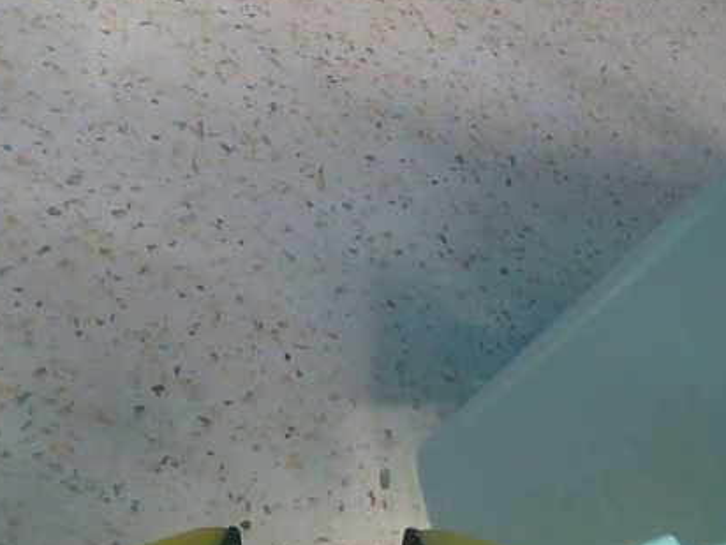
Find the depth of pixel x=293, y=307.
19.1 cm

Find the depth of pixel x=141, y=267.
17.4 cm

Find the depth of pixel x=237, y=90.
21.7 cm

Find the depth of pixel x=568, y=149.
29.3 cm

Find the depth of pixel x=36, y=224.
16.5 cm

Find the depth of pixel x=370, y=399.
19.0 cm

What's the camera's distance to pixel x=136, y=304?
16.8 cm

Distance from pixel x=36, y=224 to pixel x=370, y=399?
9.9 cm

